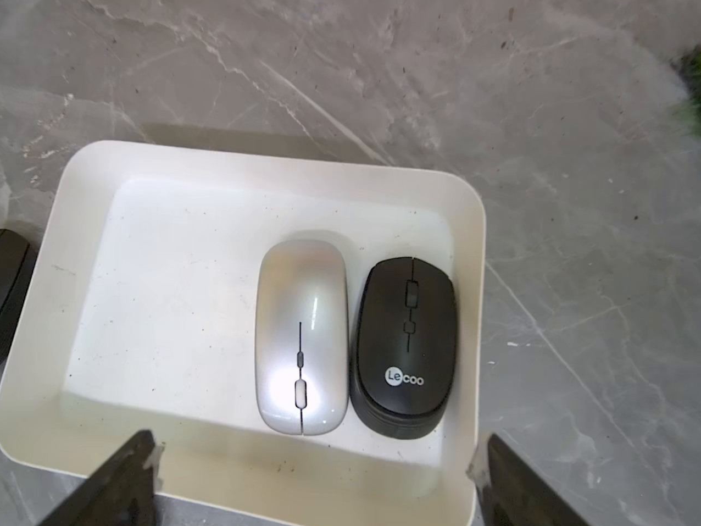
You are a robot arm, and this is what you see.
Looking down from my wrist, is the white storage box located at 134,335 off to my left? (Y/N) Y
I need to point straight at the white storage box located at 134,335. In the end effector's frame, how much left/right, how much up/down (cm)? Move the gripper 12.1cm to the left and 8.7cm down.
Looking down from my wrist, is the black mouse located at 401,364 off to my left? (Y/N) N
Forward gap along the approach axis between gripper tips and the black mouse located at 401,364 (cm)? 9.1cm more.
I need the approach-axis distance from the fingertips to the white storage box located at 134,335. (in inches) 5.6in ahead.
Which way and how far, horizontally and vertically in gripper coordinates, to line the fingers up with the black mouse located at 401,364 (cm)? The in-plane displacement from the gripper axis to the black mouse located at 401,364 amounts to 5.3cm to the right and 6.0cm down.
